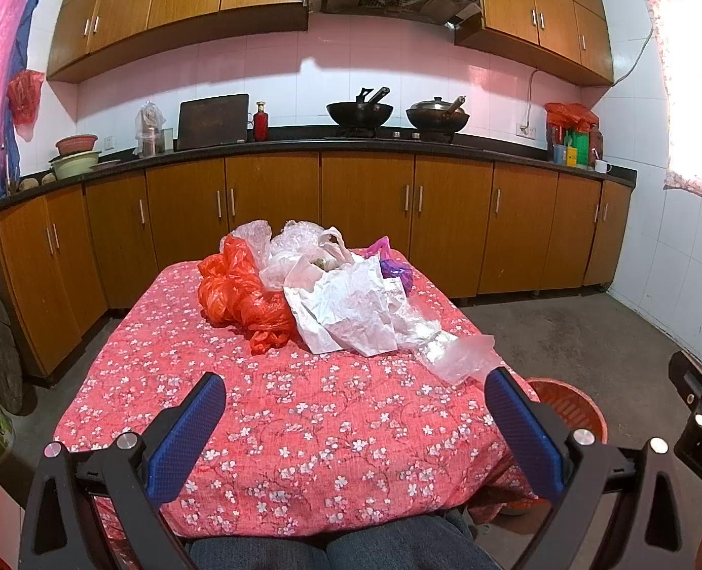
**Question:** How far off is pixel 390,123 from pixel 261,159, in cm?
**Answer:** 87.4 centimetres

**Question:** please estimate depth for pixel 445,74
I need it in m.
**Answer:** 1.500 metres

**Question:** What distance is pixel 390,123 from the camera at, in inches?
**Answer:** 63.2 inches

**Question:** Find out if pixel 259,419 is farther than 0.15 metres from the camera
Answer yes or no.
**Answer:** yes

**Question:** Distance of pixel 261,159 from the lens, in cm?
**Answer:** 110.2 centimetres

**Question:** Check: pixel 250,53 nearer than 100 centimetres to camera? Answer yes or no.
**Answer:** no

